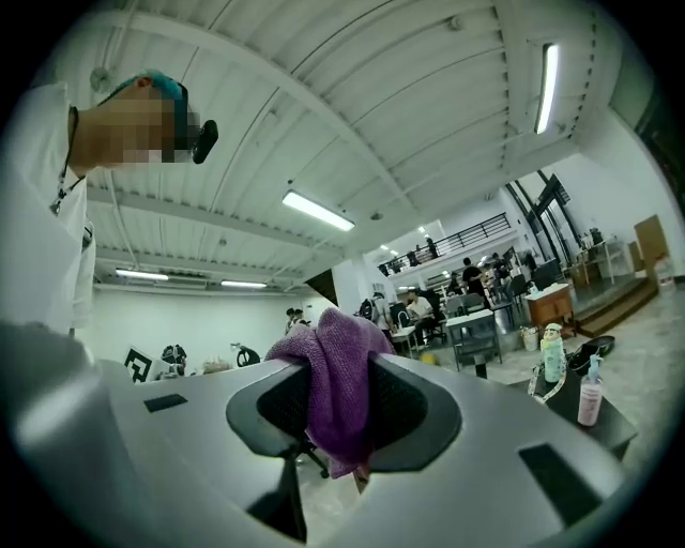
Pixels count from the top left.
Quick one: the surface at (260, 269) or the surface at (453, 178), which is farther out from the camera?
The surface at (260, 269)
Compare the depth of the surface at (436, 347) and the surface at (328, 197). Which is farther?
The surface at (436, 347)
Estimate how far from the lens the surface at (314, 198) is.
6.9 feet
The surface at (250, 167) — depth?
4.5 feet
